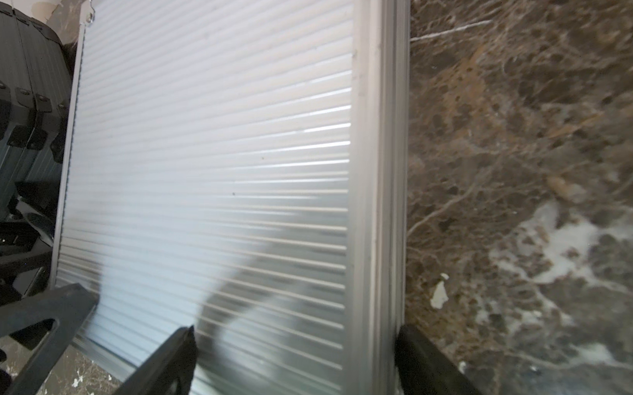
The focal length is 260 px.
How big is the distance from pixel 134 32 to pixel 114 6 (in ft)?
0.117

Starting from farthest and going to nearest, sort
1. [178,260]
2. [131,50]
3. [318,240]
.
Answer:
[131,50], [178,260], [318,240]

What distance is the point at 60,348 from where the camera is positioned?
117mm

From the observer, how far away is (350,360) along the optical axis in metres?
0.075

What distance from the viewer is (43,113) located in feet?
0.744

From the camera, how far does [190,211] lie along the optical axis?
103mm

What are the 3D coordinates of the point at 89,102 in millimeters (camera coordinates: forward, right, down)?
(148, -142, -55)

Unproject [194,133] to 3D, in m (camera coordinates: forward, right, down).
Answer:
(0.105, -0.052, -0.026)

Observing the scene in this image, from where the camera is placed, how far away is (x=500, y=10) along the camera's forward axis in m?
0.119

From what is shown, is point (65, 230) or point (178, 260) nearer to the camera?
point (178, 260)

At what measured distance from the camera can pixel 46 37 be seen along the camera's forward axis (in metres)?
0.301

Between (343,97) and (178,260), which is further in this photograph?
(178,260)

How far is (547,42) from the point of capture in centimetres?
11.2

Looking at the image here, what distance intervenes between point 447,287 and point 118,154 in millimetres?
173

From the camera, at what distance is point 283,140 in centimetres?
8.8

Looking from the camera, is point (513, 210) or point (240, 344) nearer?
point (240, 344)

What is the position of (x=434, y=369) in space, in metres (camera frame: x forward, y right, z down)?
(0.075, 0.032, 0.044)

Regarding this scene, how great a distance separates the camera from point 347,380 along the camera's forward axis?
7.5cm

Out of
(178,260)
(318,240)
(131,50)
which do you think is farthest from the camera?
(131,50)

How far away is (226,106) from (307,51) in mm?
37

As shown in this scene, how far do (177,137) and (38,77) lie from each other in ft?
0.951

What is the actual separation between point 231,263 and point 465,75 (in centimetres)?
12.7

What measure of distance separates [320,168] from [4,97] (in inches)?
12.31
